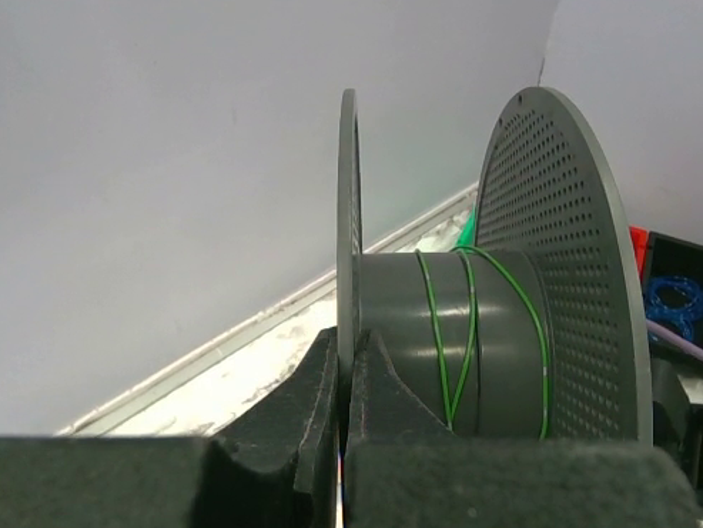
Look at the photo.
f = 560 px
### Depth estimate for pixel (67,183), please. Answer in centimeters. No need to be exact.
about 51 centimeters

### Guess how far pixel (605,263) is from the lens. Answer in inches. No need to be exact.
about 5 inches

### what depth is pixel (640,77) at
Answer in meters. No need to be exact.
about 0.77 meters

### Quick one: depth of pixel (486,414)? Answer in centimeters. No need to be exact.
about 17 centimeters

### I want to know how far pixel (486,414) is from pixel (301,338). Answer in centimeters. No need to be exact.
about 62 centimeters

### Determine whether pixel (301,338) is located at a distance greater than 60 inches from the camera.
no

